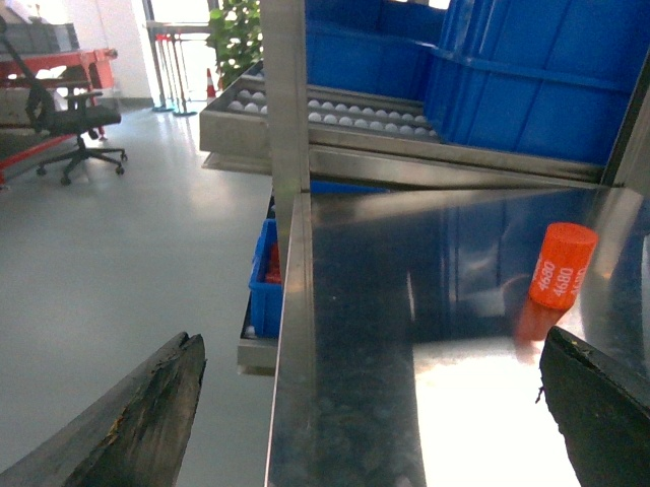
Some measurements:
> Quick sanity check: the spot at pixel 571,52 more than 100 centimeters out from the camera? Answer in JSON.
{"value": false}
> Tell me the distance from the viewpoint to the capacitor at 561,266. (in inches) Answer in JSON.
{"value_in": 16.3}
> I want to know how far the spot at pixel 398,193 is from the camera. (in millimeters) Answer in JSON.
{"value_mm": 727}
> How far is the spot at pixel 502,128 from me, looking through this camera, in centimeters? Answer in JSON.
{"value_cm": 79.6}
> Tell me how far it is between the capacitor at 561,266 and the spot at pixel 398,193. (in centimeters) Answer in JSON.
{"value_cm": 35.5}
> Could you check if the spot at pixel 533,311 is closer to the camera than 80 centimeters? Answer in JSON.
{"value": true}
